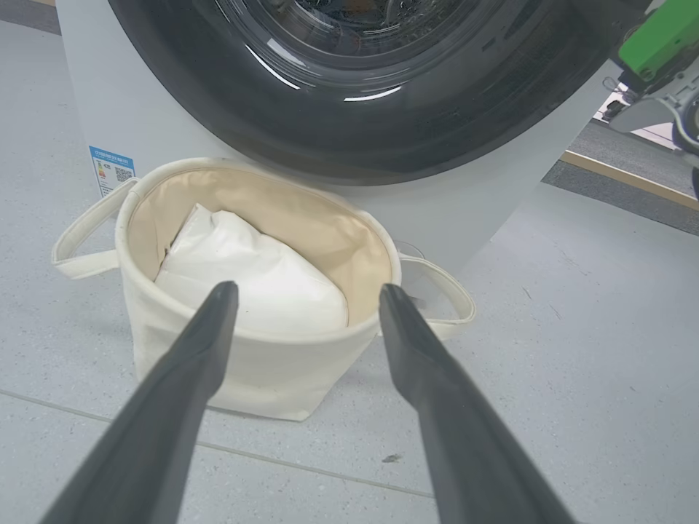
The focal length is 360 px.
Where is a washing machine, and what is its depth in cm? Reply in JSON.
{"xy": [412, 102], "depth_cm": 37.6}
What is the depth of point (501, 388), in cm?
59.4
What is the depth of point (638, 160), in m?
1.15
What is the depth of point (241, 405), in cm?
43.5
